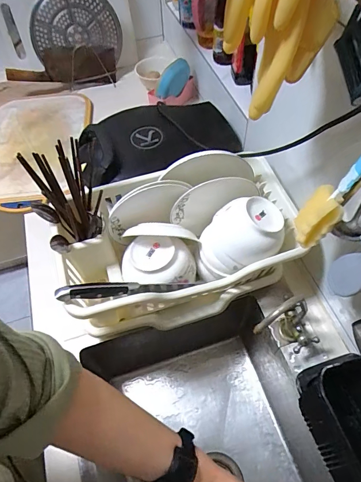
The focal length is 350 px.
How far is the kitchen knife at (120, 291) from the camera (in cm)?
55.4
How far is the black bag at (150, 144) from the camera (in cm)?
86.5
